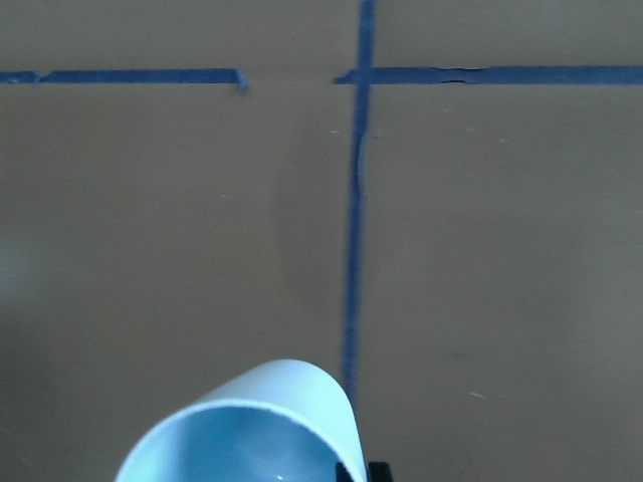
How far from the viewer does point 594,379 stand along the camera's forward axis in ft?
0.884

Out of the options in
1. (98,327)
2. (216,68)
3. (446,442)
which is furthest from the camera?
(98,327)

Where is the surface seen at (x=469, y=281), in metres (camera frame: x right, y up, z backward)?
(0.090, -0.026, -0.285)

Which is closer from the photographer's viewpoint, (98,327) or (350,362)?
(350,362)

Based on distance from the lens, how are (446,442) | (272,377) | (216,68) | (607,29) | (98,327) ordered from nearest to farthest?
1. (272,377)
2. (607,29)
3. (446,442)
4. (216,68)
5. (98,327)

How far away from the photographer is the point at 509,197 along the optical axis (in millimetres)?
274

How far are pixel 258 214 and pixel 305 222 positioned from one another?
1.40 inches

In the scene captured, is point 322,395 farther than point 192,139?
No

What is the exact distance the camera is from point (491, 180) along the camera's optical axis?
0.275 m

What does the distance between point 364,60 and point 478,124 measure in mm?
81

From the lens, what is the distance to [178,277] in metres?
0.352

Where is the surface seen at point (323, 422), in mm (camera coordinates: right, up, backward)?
(0, -61, -155)

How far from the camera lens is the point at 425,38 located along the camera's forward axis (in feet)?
0.914

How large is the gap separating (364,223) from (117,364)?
0.780 feet

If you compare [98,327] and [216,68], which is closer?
[216,68]

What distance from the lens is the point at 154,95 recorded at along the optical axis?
1.119 feet

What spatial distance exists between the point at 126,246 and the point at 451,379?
10.22 inches

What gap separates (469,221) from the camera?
0.282 m

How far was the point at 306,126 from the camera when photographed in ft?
1.008

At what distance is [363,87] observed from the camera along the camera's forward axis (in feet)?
0.961

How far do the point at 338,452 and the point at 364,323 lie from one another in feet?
0.555

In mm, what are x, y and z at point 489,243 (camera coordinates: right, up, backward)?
(100, -2, -280)

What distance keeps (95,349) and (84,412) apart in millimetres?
59
